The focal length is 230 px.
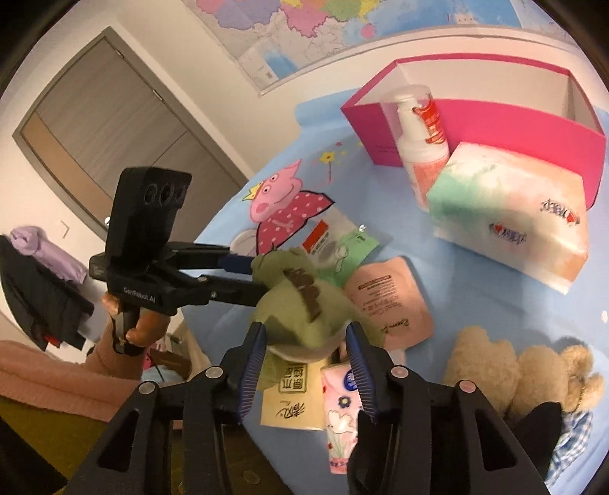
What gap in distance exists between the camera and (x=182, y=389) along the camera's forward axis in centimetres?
6.8

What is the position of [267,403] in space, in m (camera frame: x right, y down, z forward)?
(-0.028, 0.099, 0.150)

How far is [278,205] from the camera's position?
0.356 meters

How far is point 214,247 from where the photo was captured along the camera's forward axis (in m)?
0.238

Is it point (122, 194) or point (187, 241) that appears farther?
point (187, 241)

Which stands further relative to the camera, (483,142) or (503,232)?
(483,142)

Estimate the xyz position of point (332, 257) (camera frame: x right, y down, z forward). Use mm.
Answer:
(23, -9, 205)

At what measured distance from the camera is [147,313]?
17.9 centimetres

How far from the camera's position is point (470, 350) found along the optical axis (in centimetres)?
9.5

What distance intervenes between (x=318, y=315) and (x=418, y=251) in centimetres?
11.8

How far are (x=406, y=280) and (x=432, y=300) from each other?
0.084ft

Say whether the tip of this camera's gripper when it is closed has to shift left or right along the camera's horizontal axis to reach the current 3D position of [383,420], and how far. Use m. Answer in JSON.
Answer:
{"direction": "right", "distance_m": 0.024}

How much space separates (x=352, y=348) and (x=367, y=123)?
24.3 cm

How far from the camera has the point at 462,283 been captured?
0.479ft

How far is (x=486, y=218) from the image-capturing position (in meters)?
0.115

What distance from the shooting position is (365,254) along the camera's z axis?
186 millimetres

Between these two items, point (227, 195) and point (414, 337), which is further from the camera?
point (227, 195)

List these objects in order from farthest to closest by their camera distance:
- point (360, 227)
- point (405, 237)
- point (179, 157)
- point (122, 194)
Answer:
point (179, 157) → point (360, 227) → point (405, 237) → point (122, 194)

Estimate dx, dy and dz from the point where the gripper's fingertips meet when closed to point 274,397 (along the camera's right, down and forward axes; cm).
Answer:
(-2.4, 5.7, 2.1)

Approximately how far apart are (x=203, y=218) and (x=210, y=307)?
1.242 m

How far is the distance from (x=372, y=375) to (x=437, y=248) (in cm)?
14.0

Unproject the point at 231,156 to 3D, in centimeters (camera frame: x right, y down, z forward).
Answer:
(-47.5, -71.1, 132.8)

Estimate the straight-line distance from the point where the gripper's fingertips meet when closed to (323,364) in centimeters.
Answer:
3.6

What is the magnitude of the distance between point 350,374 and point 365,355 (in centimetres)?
4.6

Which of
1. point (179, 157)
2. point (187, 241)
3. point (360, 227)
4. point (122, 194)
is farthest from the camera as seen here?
point (187, 241)

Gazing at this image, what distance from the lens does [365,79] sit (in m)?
0.354

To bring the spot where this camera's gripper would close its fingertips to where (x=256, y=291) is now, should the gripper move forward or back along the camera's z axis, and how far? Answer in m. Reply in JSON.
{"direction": "forward", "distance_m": 0.034}
